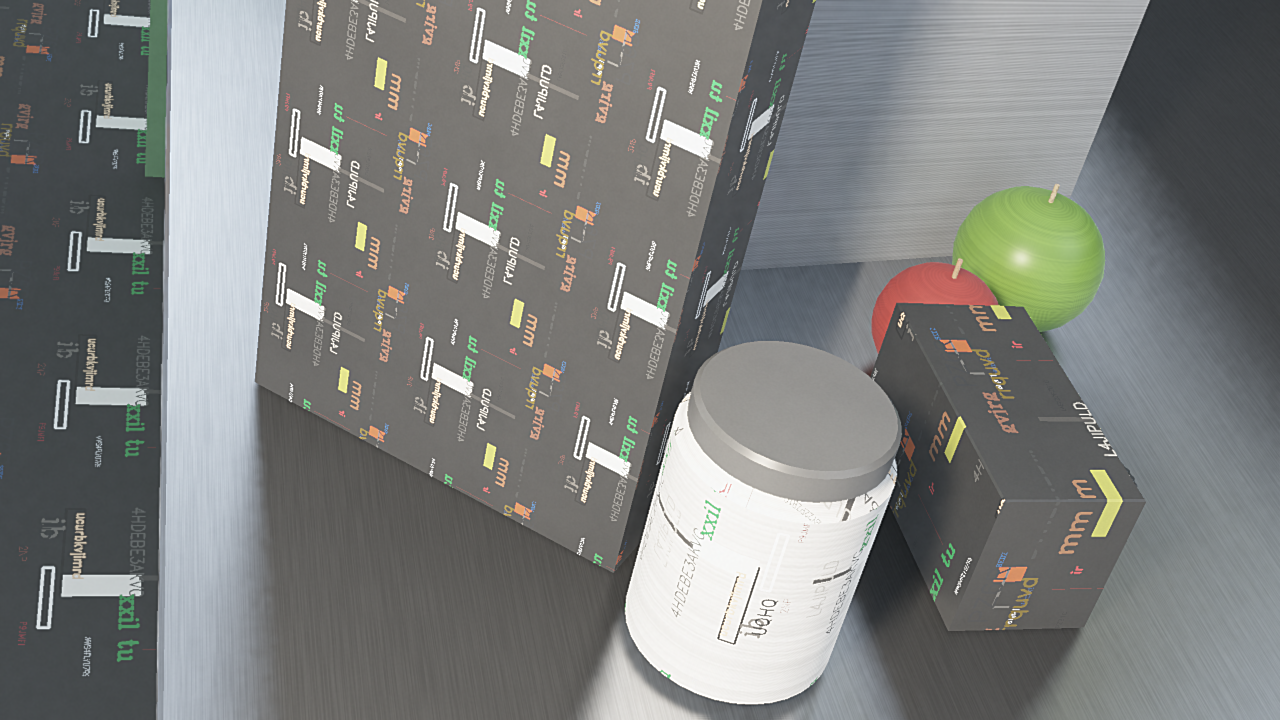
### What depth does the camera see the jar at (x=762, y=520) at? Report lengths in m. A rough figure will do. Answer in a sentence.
Its depth is about 0.62 m.

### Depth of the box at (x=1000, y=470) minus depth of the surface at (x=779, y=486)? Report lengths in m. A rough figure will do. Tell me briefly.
Roughly 0.09 m farther from the camera.

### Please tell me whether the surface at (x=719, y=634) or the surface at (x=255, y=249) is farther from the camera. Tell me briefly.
the surface at (x=255, y=249)

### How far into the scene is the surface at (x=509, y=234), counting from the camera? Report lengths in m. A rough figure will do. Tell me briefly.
Estimated at 0.67 m.

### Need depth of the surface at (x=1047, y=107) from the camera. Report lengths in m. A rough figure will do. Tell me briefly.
Roughly 0.94 m from the viewpoint.

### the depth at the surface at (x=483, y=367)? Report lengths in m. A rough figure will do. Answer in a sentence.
The depth is 0.71 m.

